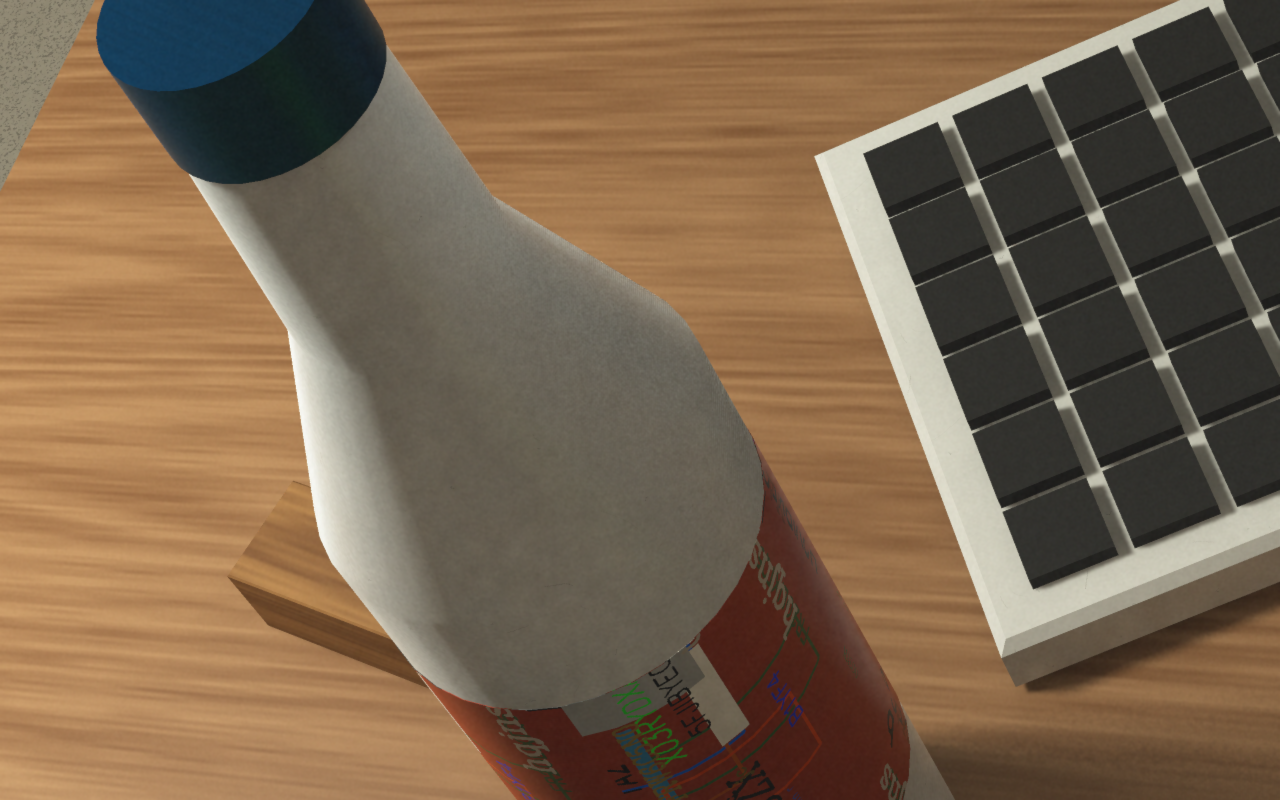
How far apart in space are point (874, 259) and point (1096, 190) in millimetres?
45

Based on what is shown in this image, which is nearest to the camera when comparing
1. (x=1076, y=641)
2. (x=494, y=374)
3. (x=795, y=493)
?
(x=494, y=374)

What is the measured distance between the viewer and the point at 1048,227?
22.67 inches

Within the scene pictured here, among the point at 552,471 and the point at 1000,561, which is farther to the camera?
the point at 1000,561

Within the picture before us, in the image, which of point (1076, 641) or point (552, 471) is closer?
point (552, 471)

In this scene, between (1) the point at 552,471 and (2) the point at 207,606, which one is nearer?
(1) the point at 552,471

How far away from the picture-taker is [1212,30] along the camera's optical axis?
1.927 ft

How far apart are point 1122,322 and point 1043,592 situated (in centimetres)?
5.7

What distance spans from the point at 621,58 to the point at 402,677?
158 millimetres

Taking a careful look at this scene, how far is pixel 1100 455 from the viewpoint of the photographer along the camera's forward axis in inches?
21.17

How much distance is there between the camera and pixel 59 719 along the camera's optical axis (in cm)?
61.0

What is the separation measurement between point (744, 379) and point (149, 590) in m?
0.131

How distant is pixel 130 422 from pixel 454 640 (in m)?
0.256

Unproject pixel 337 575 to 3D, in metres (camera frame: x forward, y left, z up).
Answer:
(0.581, 0.058, -0.034)

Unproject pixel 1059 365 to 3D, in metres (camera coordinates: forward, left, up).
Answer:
(0.553, -0.077, 0.006)

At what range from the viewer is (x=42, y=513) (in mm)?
646

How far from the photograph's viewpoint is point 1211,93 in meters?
0.578

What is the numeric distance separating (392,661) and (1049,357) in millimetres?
137

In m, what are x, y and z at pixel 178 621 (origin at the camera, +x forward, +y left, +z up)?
(0.615, 0.094, -0.045)

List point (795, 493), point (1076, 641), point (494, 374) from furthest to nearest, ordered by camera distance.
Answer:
1. point (795, 493)
2. point (1076, 641)
3. point (494, 374)

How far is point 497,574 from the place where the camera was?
15.83 inches

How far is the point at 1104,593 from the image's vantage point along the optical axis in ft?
1.720

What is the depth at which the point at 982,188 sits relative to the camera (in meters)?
0.588
